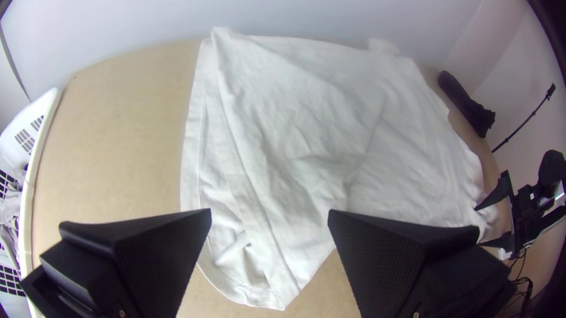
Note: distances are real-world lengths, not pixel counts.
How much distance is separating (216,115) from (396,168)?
26.0 centimetres

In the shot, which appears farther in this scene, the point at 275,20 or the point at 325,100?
the point at 275,20

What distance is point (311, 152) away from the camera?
0.24 m

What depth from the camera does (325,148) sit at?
24.7 cm

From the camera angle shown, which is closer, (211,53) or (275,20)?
(211,53)

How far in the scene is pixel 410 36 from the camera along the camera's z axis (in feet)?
1.73

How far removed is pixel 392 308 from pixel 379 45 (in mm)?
582

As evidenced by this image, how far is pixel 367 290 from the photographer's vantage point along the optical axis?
6.4 centimetres

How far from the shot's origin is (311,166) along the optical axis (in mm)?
231

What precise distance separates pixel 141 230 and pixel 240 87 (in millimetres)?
262

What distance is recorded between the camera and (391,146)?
272mm

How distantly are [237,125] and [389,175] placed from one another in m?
0.21

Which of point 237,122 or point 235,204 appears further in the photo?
point 237,122

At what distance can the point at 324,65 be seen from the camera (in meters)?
0.35

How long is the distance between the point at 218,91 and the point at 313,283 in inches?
10.45

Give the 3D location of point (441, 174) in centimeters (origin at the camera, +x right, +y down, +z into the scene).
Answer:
(31.5, 2.0, 27.0)

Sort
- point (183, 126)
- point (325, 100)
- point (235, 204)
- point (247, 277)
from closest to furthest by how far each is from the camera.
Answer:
1. point (247, 277)
2. point (235, 204)
3. point (183, 126)
4. point (325, 100)

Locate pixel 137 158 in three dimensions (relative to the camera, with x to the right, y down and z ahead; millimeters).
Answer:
(-154, -5, 203)

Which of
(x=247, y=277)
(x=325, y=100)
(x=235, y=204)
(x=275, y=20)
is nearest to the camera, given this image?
(x=247, y=277)

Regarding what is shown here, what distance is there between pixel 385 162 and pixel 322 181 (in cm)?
11.0

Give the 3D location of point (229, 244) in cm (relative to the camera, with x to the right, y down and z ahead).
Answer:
(-3.7, 7.6, 17.7)

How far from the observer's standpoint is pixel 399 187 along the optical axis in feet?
0.78

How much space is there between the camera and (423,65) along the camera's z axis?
20.88 inches
